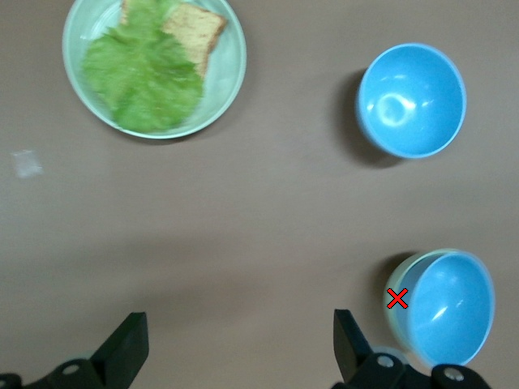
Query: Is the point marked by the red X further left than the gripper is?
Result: no
